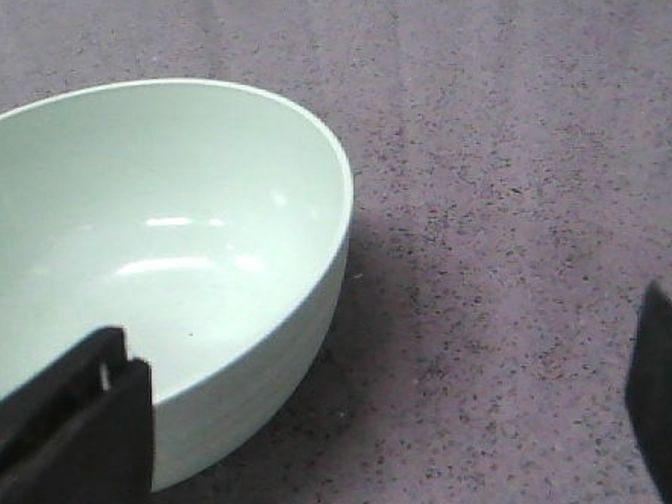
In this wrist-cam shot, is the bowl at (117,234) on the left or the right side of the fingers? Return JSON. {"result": "left"}
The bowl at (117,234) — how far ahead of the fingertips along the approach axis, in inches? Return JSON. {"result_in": 9.5}
